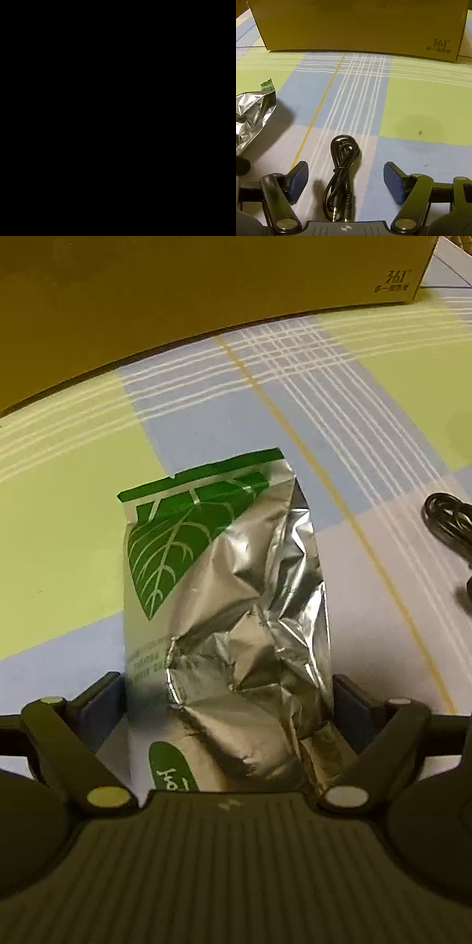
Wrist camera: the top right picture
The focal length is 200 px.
From where the picture was taken, the open cardboard box seen at (360, 14) is about 25.2cm away.
Going straight from the bag seen at (238, 119) to the open cardboard box seen at (360, 14) covers 20.4cm.
Pixel (308, 19) has a depth from the camera of 27.3cm.
